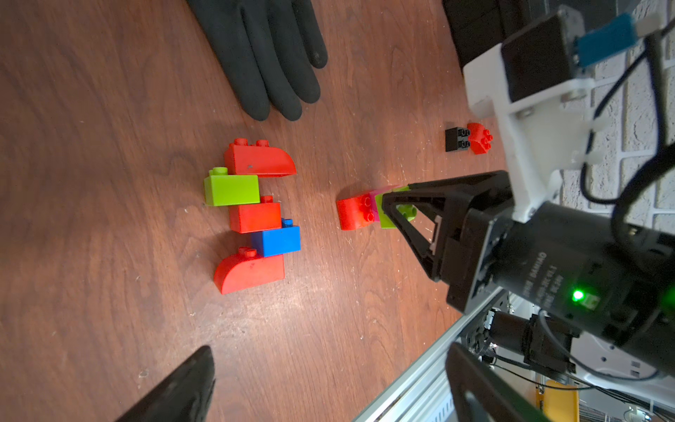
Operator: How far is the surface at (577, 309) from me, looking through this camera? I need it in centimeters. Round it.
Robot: about 13 centimeters
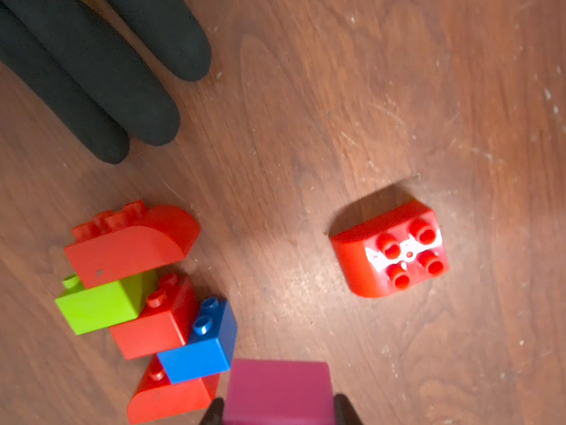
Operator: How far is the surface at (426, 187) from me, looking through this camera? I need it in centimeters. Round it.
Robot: about 16 centimeters
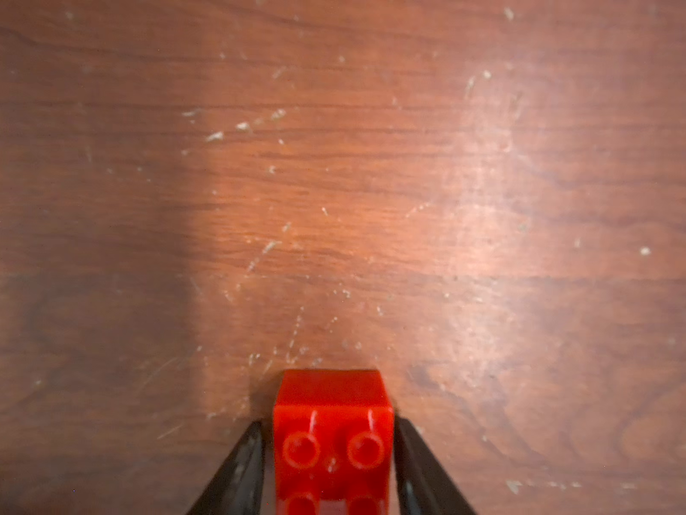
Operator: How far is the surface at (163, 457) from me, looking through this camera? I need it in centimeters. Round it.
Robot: about 10 centimeters
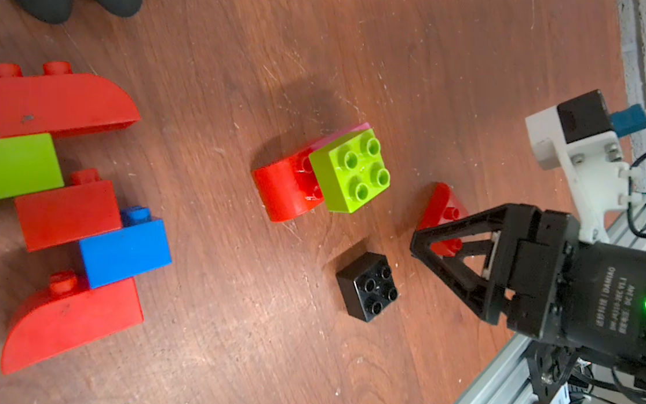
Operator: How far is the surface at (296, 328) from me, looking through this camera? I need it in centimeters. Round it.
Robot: about 25 centimeters
